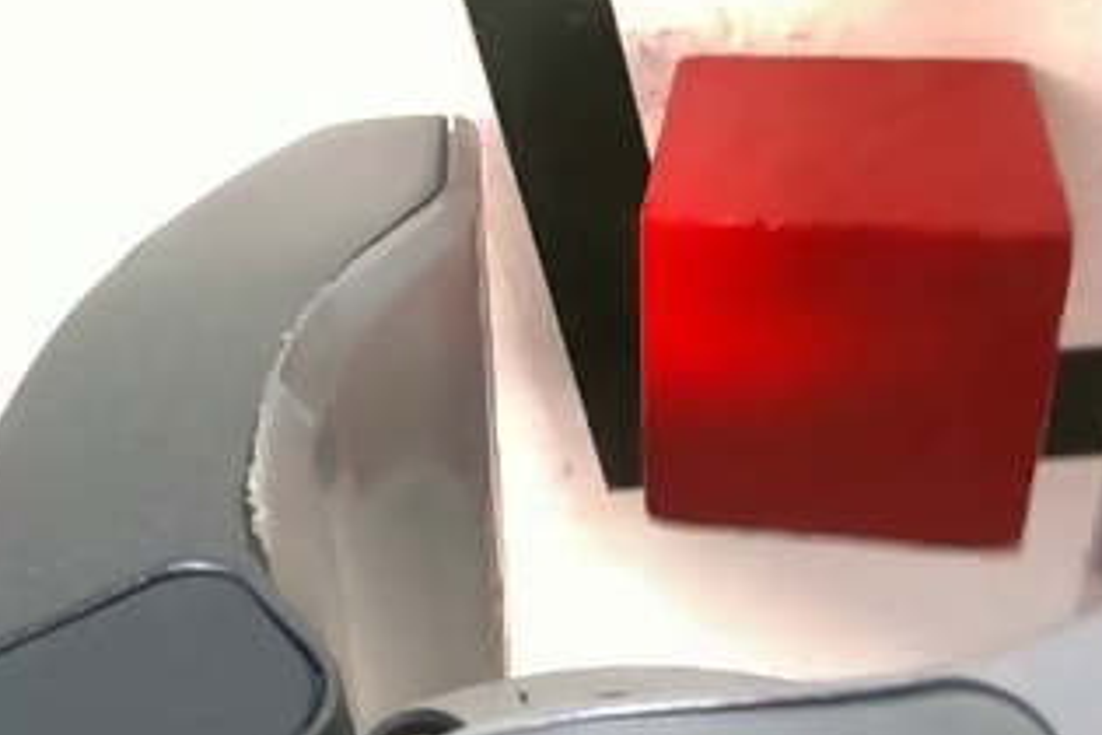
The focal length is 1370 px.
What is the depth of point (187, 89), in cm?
18.6
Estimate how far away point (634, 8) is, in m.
0.165
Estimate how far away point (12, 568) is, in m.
0.076
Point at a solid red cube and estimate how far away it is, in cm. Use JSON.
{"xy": [851, 225], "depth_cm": 12.8}
